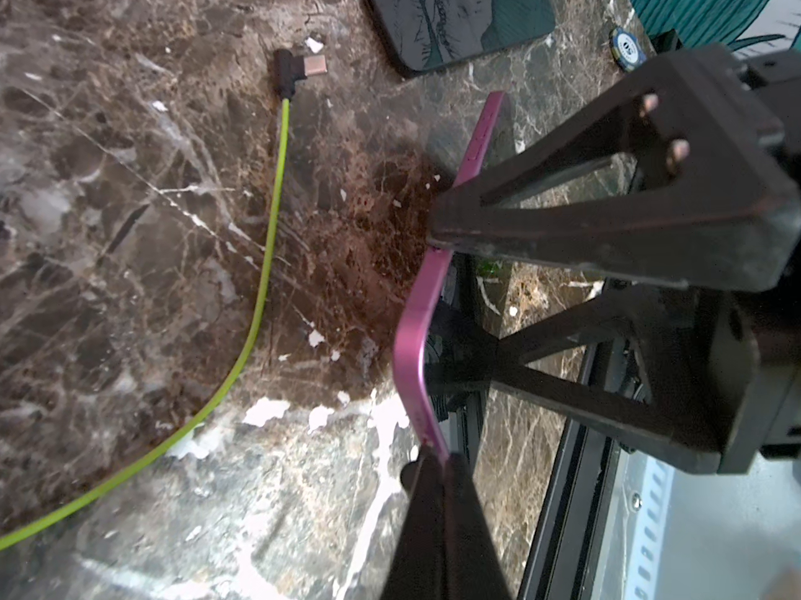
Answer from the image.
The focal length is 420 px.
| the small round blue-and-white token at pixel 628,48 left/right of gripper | right |
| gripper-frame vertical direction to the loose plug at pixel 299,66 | up |
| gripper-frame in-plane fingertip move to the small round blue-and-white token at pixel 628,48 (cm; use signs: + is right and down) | [16.5, -6.2] |
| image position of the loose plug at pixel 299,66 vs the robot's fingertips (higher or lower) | higher |
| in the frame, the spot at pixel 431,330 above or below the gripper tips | above |
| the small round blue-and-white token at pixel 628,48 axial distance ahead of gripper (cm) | 34.1 |
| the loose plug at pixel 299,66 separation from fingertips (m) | 0.144 |
